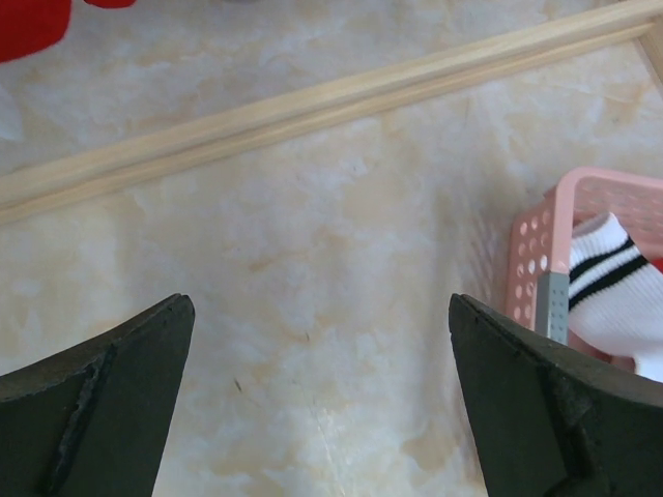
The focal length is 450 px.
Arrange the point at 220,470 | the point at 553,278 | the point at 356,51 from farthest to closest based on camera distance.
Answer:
the point at 356,51 → the point at 220,470 → the point at 553,278

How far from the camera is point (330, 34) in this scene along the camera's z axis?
0.35 metres

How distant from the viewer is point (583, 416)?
0.07 m

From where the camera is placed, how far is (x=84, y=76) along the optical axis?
327mm

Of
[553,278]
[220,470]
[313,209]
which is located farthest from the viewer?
[313,209]

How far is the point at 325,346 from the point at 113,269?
155 millimetres

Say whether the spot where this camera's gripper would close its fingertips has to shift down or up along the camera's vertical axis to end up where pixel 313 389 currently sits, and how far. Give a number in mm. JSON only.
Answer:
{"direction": "down", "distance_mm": 75}

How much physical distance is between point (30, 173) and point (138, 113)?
0.09m

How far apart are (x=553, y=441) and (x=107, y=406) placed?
0.09 meters

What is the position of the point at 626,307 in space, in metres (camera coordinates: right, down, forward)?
(0.193, 0.038, 0.296)

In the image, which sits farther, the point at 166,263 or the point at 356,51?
the point at 356,51

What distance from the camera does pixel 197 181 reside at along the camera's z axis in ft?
1.05

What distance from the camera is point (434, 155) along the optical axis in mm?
342

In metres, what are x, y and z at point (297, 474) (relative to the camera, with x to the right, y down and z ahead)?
(-0.022, 0.147, 0.288)

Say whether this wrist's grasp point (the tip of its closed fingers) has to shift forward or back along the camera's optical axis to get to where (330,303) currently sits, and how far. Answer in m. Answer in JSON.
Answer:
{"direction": "forward", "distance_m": 0.163}

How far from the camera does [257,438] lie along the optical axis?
29.0cm

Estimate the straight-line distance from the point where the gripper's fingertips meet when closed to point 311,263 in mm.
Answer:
168

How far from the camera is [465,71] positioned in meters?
0.34

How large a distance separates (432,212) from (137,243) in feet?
0.70

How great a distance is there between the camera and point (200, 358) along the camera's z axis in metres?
0.30

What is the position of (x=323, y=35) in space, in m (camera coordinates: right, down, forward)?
(-0.006, -0.169, 0.354)

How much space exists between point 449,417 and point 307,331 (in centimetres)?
11.2

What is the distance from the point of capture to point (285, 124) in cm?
32.9

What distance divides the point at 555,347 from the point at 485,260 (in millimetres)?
238

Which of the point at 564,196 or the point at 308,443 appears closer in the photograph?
the point at 564,196

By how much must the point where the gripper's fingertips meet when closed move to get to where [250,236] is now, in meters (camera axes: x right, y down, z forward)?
(-0.053, -0.028, 0.167)
